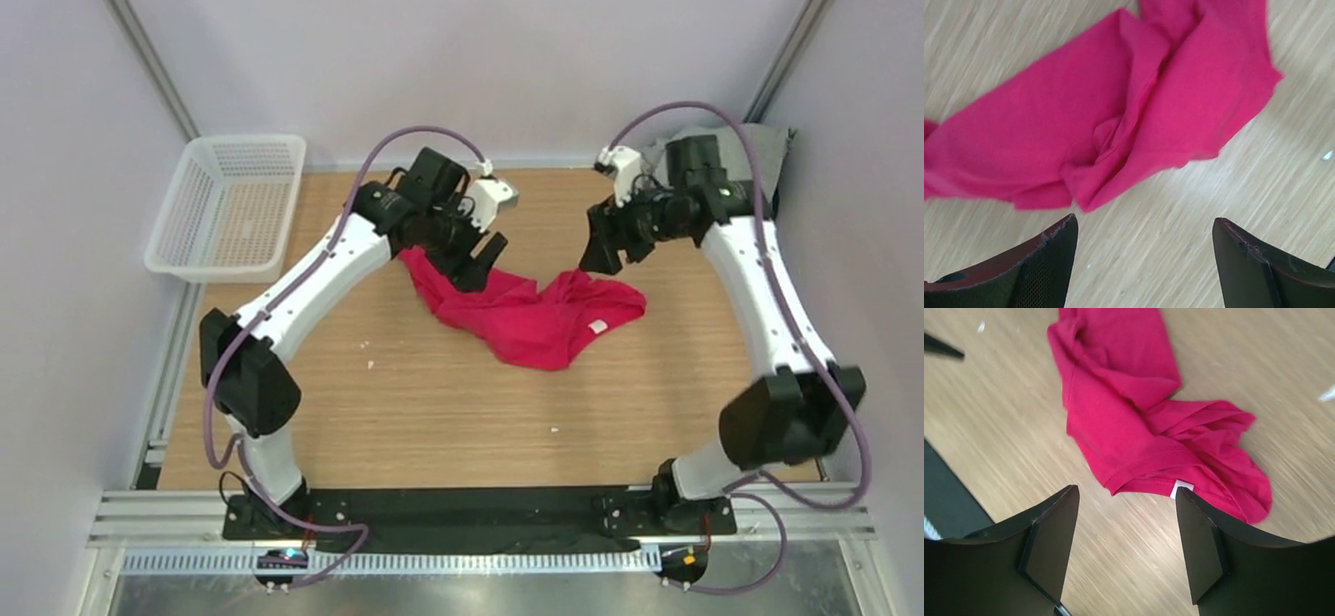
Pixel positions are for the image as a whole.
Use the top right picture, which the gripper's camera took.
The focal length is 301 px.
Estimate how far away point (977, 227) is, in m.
0.336
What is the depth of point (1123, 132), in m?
0.284
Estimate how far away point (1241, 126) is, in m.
0.314
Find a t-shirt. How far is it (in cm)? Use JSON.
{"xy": [1108, 114], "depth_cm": 30.5}
